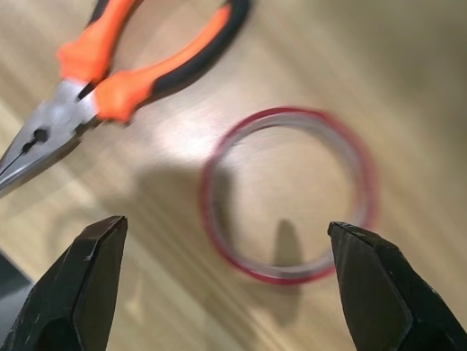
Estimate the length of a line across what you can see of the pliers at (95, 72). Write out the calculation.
Actual size: about 4.4 cm
Edges: (75, 41), (126, 122)
Size in pixels = sqrt((126 - 75)^2 + (122 - 41)^2) = 96 px
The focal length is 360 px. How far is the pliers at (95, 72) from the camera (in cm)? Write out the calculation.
Distance = focal length * actual size / size in pixels = 360 * 4.4 / 96 = 16.5 cm
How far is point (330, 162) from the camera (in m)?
0.18
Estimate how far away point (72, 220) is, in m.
0.18
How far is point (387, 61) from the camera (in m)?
0.18
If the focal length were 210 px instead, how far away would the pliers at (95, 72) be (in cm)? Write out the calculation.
Distance = focal length * actual size / size in pixels = 210 * 4.4 / 96 = 9.6 cm
